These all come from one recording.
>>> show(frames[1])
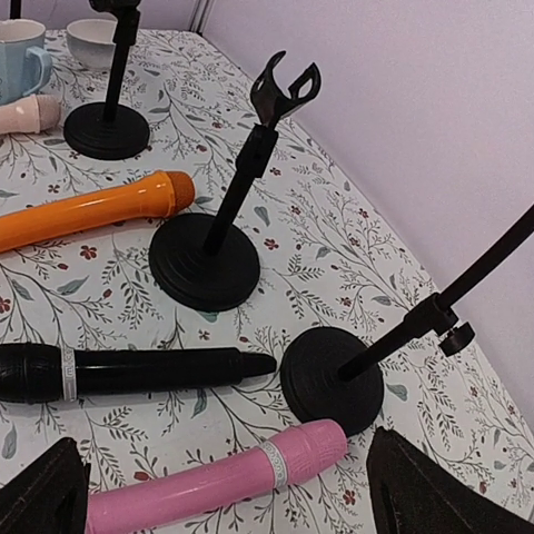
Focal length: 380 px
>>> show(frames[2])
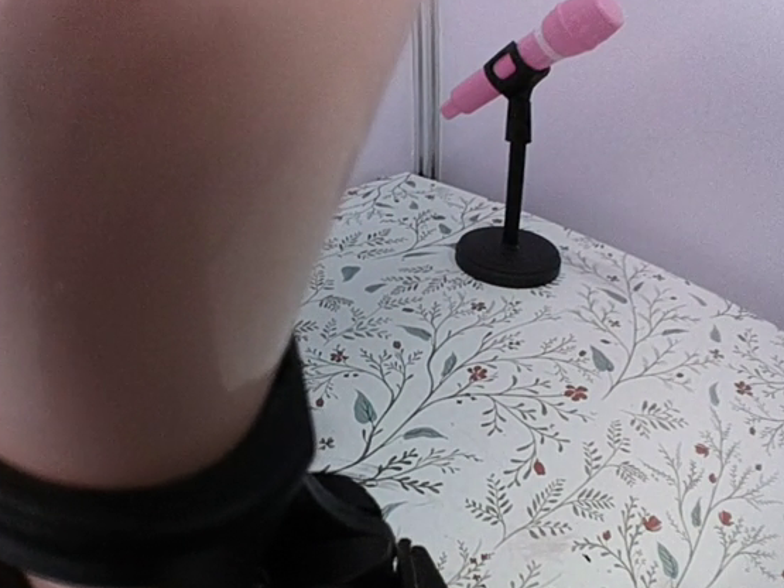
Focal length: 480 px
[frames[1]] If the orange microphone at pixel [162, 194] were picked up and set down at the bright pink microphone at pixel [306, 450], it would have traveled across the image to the right.
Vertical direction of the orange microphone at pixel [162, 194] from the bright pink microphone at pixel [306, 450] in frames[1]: up
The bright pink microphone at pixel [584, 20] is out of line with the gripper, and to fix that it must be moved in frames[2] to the left.
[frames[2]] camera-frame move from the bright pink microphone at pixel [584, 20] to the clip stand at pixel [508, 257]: 1.3 cm left, 15.9 cm down and 18.0 cm forward
